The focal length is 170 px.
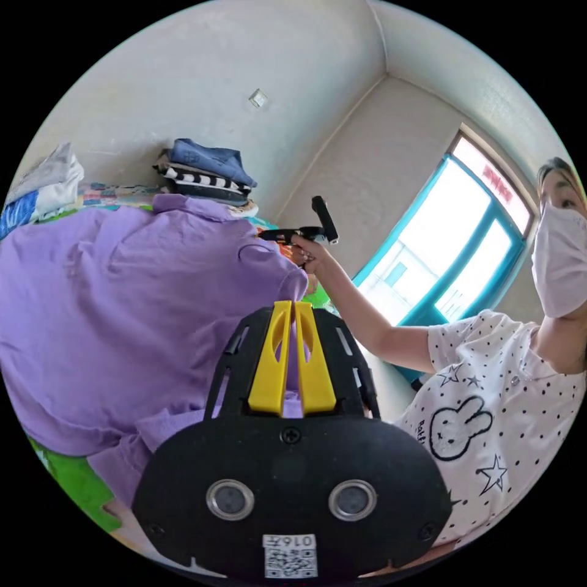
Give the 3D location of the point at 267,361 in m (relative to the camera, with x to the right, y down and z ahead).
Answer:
(-0.014, 0.029, 0.078)

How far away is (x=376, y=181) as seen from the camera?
1.50 meters

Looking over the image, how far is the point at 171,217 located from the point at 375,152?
2101 mm

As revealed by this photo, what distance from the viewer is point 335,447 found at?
0.04 meters

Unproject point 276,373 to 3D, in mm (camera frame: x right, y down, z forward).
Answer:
(-9, 33, 72)

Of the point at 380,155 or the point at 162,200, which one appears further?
the point at 380,155

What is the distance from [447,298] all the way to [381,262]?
3.194 ft

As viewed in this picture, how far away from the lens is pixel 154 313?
234mm

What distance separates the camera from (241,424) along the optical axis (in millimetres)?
48

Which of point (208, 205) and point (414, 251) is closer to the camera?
point (208, 205)

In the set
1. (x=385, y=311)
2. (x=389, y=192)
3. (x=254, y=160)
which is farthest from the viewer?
(x=385, y=311)

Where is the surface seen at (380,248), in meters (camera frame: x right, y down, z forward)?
(0.909, -0.553, 1.711)

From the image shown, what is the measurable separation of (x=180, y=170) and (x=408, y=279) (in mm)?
2248

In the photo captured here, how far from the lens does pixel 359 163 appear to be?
1509mm

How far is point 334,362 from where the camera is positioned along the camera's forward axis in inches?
3.01

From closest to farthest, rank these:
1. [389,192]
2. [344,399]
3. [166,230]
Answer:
[344,399], [166,230], [389,192]

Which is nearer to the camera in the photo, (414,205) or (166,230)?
(166,230)

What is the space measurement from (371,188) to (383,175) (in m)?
0.20

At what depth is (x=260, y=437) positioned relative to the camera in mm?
44

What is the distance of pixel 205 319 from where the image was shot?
282mm

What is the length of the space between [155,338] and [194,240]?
327 millimetres

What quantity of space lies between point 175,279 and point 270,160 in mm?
1560

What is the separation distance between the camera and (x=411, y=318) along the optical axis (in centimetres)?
177.2
